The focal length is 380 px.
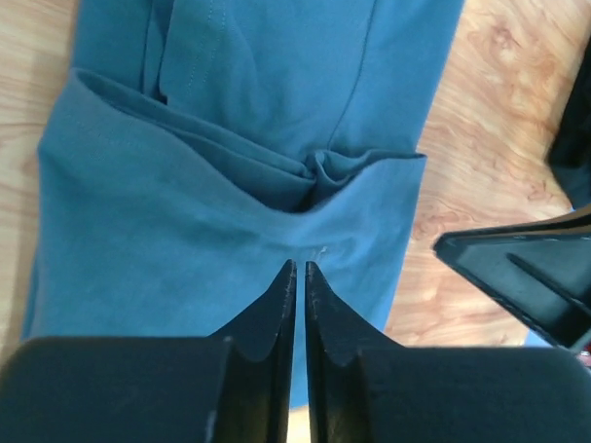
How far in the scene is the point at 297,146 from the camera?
22.2 cm

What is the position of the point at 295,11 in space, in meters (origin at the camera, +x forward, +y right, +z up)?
(0.205, 0.000, 0.114)

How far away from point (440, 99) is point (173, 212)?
0.807 feet

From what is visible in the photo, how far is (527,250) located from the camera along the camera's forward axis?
19.6 centimetres

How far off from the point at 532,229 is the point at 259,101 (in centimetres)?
17.0

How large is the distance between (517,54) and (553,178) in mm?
228

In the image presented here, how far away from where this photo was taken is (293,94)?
218 millimetres

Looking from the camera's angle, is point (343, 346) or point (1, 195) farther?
point (1, 195)

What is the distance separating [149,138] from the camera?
16.4 centimetres

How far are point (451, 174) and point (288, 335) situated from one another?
32.0 centimetres

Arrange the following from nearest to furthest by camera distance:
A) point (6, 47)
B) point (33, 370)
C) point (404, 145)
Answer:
point (33, 370), point (6, 47), point (404, 145)

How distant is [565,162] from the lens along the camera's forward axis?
1.535 feet

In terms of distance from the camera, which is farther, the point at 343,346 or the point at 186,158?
the point at 186,158

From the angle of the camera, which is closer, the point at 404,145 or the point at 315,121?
the point at 315,121

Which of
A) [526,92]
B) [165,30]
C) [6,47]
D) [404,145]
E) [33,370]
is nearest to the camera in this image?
[33,370]

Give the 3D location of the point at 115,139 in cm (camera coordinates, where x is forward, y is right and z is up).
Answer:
(16.0, -7.6, 3.4)

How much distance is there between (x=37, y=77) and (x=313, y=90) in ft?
0.448

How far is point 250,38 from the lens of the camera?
19.4 centimetres

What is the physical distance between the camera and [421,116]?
27.1 centimetres

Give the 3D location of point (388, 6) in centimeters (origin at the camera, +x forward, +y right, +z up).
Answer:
(23.8, 5.9, 13.7)

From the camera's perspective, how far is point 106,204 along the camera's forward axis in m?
0.171

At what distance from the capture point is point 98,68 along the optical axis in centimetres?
16.3

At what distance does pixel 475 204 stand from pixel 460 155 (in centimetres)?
7.4
